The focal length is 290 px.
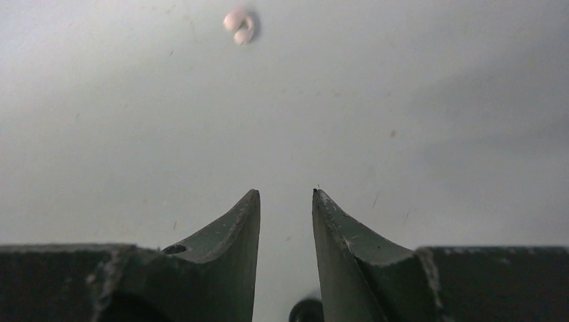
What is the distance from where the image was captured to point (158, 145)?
0.886 ft

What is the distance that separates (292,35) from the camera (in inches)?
9.89

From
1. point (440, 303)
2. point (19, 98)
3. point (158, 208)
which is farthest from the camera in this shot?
point (19, 98)

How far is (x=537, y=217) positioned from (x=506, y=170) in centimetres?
4.4

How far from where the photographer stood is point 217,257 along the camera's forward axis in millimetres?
63

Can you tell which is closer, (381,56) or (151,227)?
(381,56)

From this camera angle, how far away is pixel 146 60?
27.1cm

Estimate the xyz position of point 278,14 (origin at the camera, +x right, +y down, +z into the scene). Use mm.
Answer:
(-7, -130, 253)

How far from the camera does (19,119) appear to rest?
0.291 metres

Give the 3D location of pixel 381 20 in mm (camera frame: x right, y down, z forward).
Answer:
(79, -119, 241)

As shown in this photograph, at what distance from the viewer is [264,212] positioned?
25.6cm

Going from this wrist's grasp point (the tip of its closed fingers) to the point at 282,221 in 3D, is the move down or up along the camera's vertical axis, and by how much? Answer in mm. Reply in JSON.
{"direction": "down", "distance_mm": 35}

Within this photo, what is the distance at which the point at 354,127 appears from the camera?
0.245 metres

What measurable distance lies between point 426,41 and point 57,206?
14.85 inches

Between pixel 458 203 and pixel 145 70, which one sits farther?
pixel 145 70

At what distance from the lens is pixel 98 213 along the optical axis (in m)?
0.280

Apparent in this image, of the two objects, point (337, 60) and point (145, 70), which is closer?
point (337, 60)

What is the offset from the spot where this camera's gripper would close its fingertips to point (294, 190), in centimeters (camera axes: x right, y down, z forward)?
(0.7, 0.7, 10.3)

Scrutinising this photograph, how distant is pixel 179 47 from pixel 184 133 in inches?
3.12

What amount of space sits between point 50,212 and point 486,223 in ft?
1.323

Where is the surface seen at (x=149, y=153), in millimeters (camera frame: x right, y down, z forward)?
(-130, -8, 271)

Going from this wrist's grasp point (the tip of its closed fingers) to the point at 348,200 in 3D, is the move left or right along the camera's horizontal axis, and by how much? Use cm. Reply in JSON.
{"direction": "right", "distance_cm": 5.3}

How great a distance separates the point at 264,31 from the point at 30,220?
30.0 cm

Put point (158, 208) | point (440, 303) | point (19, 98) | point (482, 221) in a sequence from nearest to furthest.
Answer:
1. point (440, 303)
2. point (482, 221)
3. point (158, 208)
4. point (19, 98)

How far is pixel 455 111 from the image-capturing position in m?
0.233

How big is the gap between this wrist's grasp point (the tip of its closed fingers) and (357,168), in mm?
113

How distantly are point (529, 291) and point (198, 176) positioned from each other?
25.7 cm
